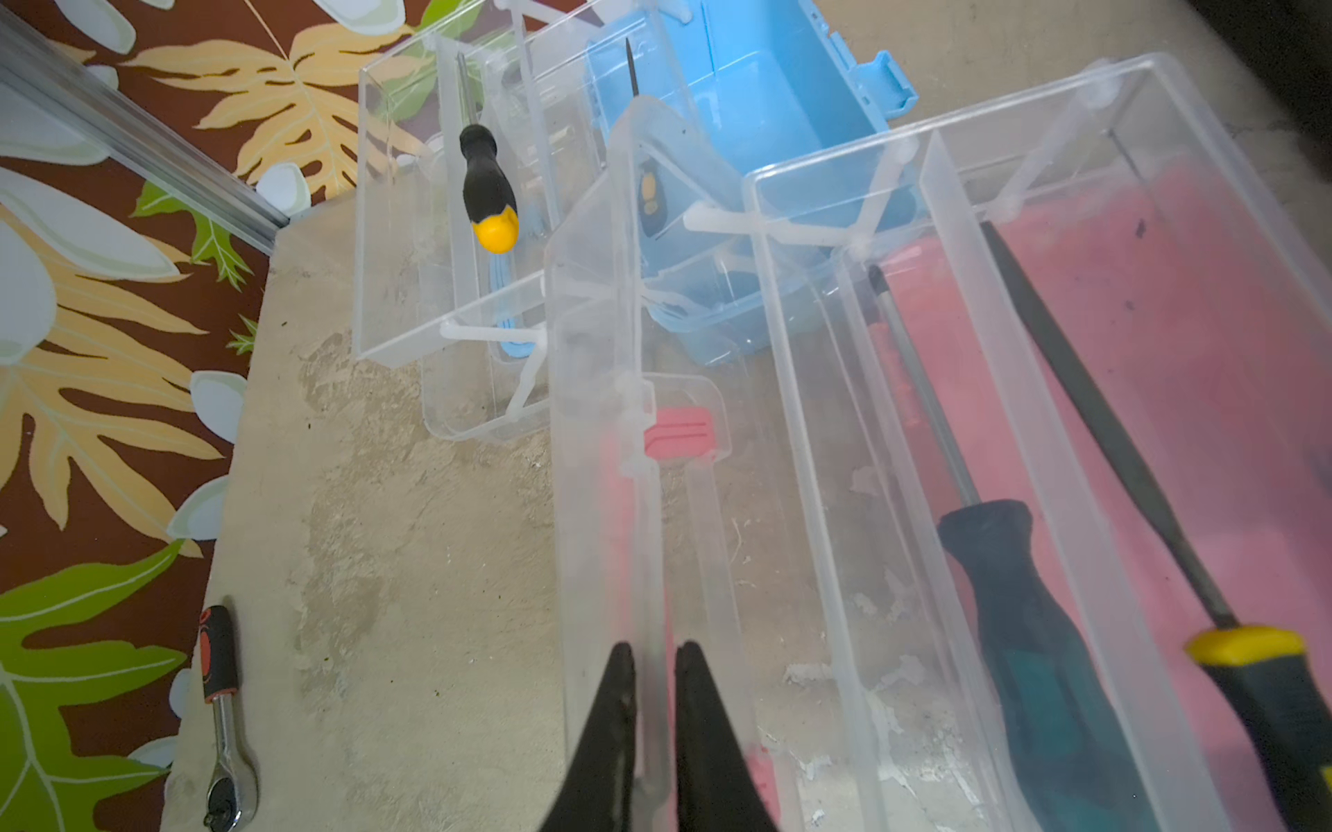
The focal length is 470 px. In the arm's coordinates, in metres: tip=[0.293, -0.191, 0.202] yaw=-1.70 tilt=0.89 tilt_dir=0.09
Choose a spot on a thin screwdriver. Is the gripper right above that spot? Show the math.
Thin screwdriver: pixel (488, 192)
Going straight down, the gripper lands at: (661, 673)
Error right in the image ≈ -0.111 m
Error up in the image ≈ 0.208 m
Image right, in the arm's axes = (cos(yaw), sin(yaw)) = (cos(-1.70), sin(-1.70)) = (-0.129, -0.992)
Image up, in the arm's axes = (-sin(yaw), cos(yaw)) = (0.992, -0.129)
Move = error right · image right + error up · image up = -0.111 · (-0.129, -0.992) + 0.208 · (0.992, -0.129) = (0.221, 0.083) m
Target = tip + move = (0.293, -0.191) + (0.221, 0.083) = (0.514, -0.108) m
Distance to move = √(0.221² + 0.083²) = 0.236 m
Lined up (within 0.02 m)? 0.236 ≥ 0.02, so no
